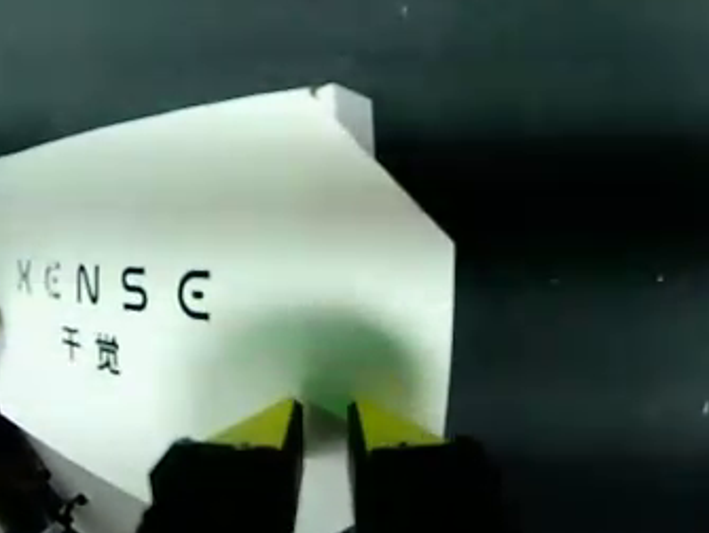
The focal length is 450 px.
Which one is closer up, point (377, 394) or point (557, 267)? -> Point (377, 394) sits closer.
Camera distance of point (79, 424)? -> I'd estimate 15.5 cm.
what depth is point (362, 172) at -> I'd say 10.6 cm.
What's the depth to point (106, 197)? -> It's about 14.0 cm away.
